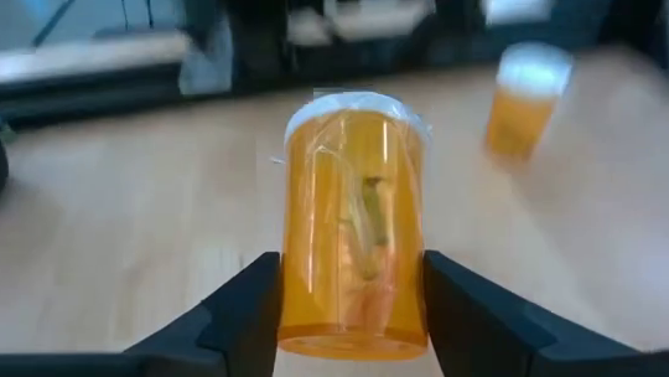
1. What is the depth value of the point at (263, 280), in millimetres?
Depth: 85 mm.
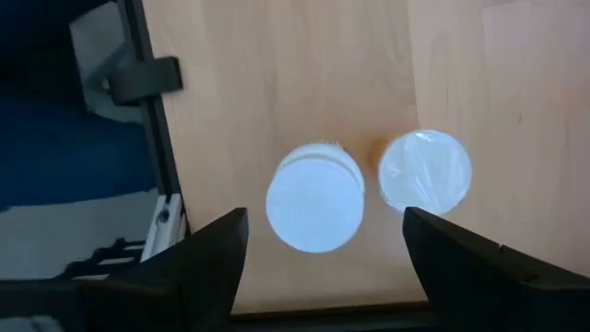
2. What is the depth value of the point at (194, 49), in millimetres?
Depth: 215 mm.
